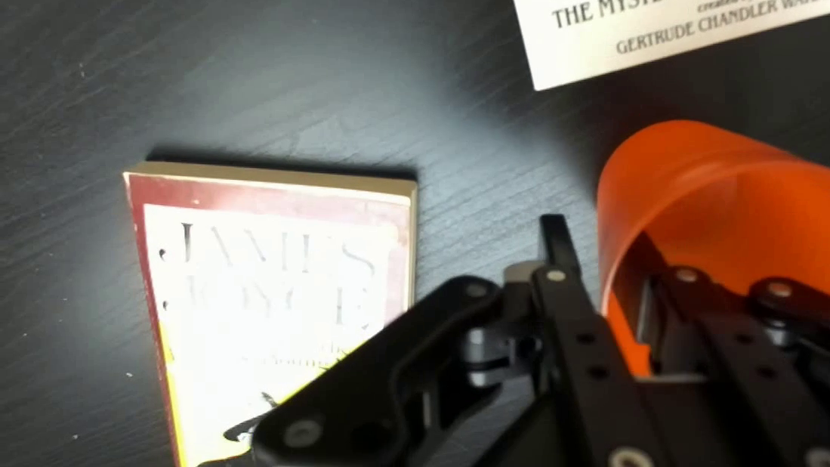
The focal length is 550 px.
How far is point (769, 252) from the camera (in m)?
0.195
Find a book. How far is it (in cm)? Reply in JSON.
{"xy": [271, 286], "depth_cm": 21.9}
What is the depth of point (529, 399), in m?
0.261
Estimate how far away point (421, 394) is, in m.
0.099
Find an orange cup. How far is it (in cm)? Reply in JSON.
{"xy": [756, 225], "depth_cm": 20.5}
